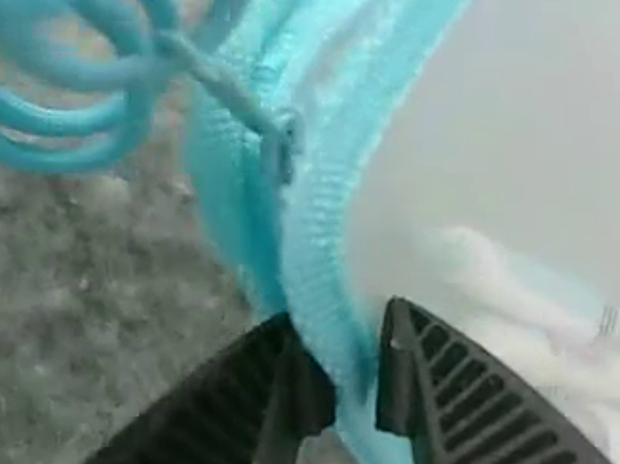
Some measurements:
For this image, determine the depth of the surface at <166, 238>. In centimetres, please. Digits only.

21.8

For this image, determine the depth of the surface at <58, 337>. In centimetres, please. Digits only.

20.6

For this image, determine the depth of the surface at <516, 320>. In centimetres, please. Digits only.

19.3

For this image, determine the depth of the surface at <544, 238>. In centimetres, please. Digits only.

20.1

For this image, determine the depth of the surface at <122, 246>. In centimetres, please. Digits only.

21.5

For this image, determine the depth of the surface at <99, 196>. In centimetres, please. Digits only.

21.6

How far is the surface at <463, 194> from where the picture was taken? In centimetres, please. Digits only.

18.5

